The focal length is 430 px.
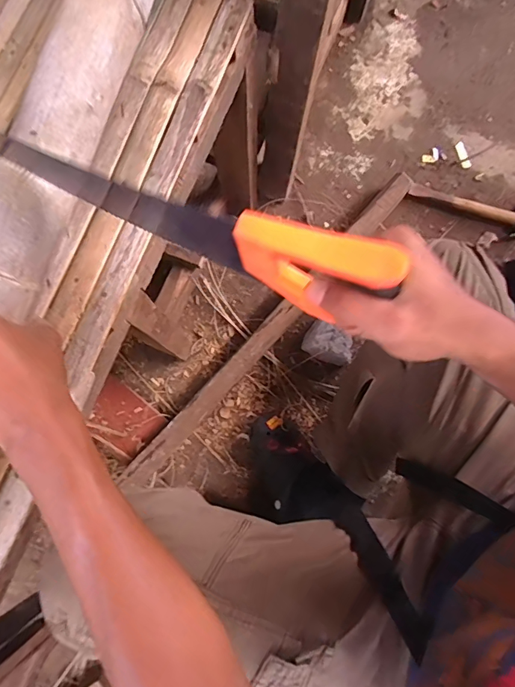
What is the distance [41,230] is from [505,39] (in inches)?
43.71

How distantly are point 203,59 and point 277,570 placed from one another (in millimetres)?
523

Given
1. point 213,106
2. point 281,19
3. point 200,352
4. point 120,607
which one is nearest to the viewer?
point 120,607

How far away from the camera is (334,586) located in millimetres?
429

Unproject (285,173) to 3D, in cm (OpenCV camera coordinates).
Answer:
(5.2, -31.8, 81.4)

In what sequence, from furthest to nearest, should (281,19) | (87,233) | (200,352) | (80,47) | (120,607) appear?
1. (200,352)
2. (281,19)
3. (87,233)
4. (80,47)
5. (120,607)

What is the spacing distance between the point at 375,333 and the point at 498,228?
773 mm

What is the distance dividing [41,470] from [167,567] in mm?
112

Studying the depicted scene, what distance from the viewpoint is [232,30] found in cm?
46.3

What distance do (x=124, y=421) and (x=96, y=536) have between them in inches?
21.29

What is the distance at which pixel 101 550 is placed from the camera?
0.957ft

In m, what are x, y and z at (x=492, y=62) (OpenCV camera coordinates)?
(0.519, -0.621, 0.959)

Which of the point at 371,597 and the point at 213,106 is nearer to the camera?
the point at 371,597

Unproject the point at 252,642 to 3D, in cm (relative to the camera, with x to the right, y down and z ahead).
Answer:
(-0.4, 24.9, 36.1)

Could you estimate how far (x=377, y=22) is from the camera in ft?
3.151

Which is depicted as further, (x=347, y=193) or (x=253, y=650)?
(x=347, y=193)

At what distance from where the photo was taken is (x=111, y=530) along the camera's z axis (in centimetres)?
29.7

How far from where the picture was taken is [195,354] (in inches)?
33.44

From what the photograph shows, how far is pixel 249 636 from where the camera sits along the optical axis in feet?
1.188

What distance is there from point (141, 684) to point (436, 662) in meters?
0.203

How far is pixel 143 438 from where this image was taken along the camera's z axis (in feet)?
2.642

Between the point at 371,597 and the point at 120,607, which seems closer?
the point at 120,607

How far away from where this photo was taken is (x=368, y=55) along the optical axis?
3.116 feet
